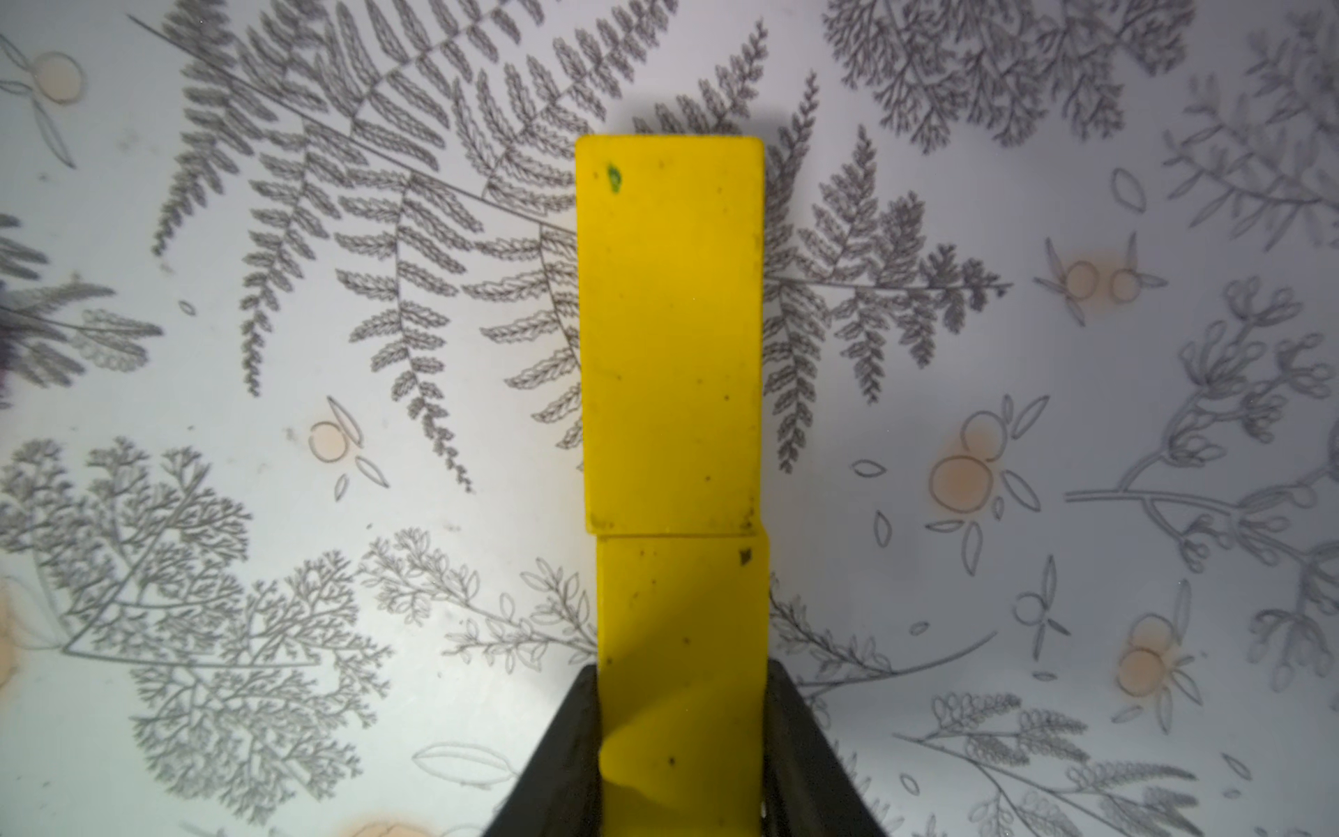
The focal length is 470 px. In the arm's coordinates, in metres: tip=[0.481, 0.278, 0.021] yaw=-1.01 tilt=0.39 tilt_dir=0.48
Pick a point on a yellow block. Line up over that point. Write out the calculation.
Yellow block: at (681, 616)
Where the gripper would land: (678, 689)
Error right in the image ≈ 0.000 m
Error up in the image ≈ 0.020 m
Image right, in the arm's axes = (cos(yaw), sin(yaw)) = (cos(-1.01), sin(-1.01)) = (0.532, -0.847)
Image up, in the arm's axes = (-sin(yaw), cos(yaw)) = (0.847, 0.532)
Move = error right × image right + error up × image up = 0.000 × (0.532, -0.847) + 0.020 × (0.847, 0.532) = (0.017, 0.011) m
Goal = tip + move = (0.481, 0.278) + (0.017, 0.011) = (0.498, 0.289) m
Length of the move = √(0.017² + 0.011²) = 0.02025 m
Already lined up (within 0.02 m)? 0.02025 ≥ 0.02, so no
